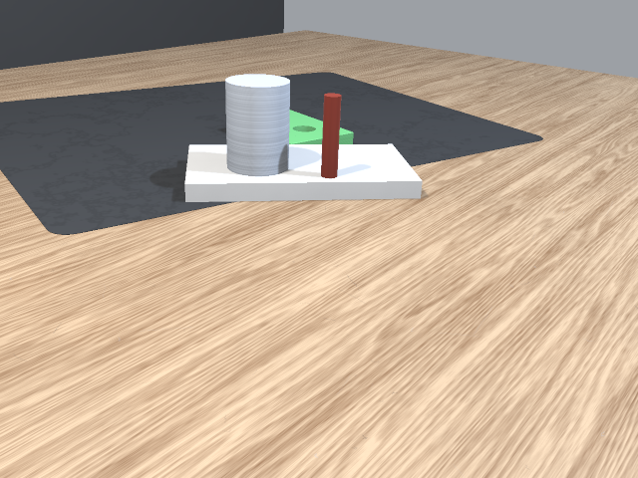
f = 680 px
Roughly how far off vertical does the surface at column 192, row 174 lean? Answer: 90 deg
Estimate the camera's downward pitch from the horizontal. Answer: 24 deg
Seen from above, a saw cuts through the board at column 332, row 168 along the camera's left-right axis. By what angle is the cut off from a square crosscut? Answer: 81 deg
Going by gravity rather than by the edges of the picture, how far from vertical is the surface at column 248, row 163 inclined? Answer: 0 deg
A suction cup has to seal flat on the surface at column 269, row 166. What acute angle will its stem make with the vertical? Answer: 90 deg
